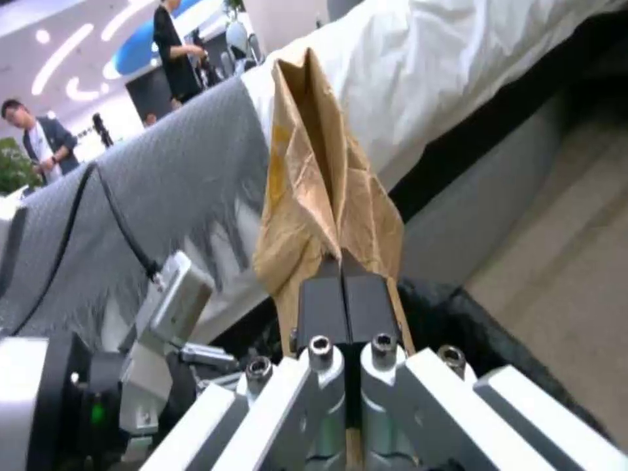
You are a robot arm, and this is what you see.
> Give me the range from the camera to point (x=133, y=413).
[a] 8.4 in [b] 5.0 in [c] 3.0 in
[a] 8.4 in
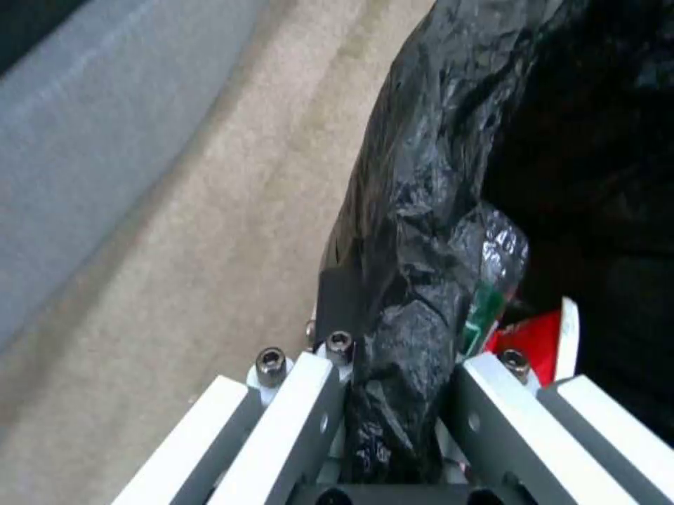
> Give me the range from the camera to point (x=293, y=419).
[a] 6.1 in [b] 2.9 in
[b] 2.9 in
